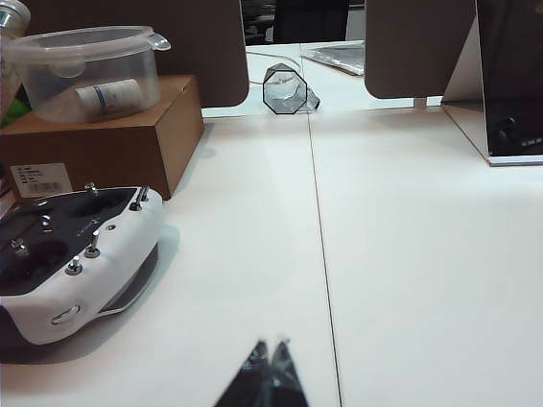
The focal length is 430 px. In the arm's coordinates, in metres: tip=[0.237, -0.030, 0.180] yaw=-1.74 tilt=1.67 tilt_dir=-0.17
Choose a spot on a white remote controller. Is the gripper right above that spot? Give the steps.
White remote controller: at (73, 251)
Where the gripper would land: below the image
Offset right in the image ≈ -0.172 m
Offset up in the image ≈ 0.199 m
Image right, in the arm's axes = (cos(yaw), sin(yaw)) = (cos(-1.74), sin(-1.74)) = (-0.168, -0.986)
Image up, in the arm's axes = (-sin(yaw), cos(yaw)) = (0.986, -0.168)
Move = offset right × image right + offset up × image up = -0.172 × (-0.168, -0.986) + 0.199 × (0.986, -0.168) = (0.225, 0.136) m
New position = tip + move = (0.237, -0.030) + (0.225, 0.136) = (0.462, 0.106) m
Length of the move = √(0.225² + 0.136²) = 0.263 m
Lined up (within 0.02 m)? 0.263 ≥ 0.02, so no
